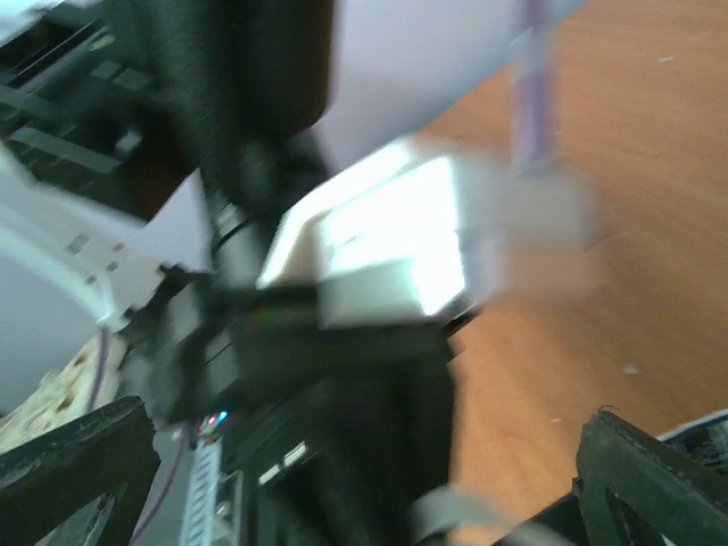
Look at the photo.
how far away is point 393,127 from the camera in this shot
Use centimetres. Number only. 66.6
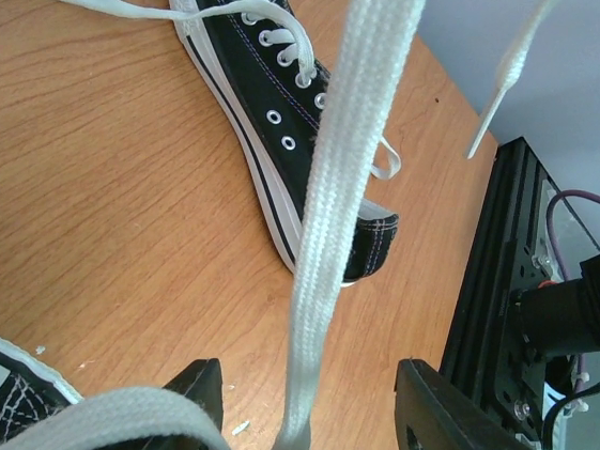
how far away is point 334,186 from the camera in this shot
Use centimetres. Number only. 7.3
